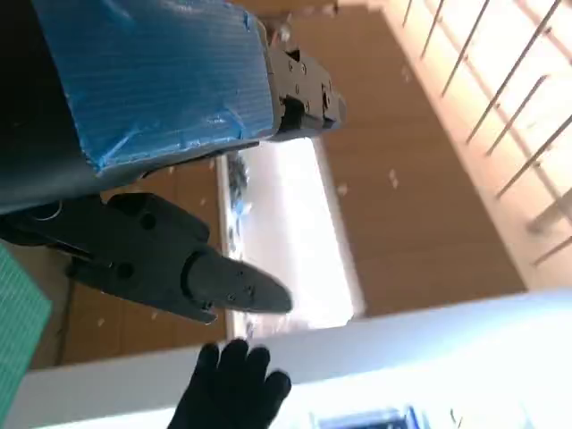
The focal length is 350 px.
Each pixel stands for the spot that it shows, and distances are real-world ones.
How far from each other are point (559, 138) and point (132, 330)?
2736 millimetres

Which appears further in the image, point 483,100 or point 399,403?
point 483,100

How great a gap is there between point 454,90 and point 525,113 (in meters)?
0.576

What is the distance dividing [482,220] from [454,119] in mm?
1077

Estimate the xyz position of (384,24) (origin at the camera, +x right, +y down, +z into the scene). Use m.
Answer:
(0.820, -1.578, 2.855)

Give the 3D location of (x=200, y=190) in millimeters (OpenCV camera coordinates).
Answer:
(-493, -152, 2056)

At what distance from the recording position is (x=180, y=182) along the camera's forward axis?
6.799 ft

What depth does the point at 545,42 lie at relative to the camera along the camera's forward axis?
2274 millimetres

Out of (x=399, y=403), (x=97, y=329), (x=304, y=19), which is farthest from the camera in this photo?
(x=304, y=19)

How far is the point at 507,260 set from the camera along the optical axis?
177.3 cm

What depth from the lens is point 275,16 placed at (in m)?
3.068

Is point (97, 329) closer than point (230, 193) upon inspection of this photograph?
Yes

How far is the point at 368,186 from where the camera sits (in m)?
2.051

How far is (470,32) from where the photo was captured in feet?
8.953

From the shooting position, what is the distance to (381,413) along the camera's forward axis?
1.001 metres

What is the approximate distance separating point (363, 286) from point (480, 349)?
808 mm

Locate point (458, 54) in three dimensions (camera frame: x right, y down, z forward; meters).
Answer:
(1.446, -1.359, 2.899)

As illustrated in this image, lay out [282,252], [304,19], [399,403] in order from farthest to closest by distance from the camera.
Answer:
[304,19] > [282,252] > [399,403]

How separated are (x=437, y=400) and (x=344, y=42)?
2586 millimetres

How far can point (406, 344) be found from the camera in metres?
0.975

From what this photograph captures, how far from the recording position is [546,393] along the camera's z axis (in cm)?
99.7

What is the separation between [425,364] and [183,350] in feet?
2.193
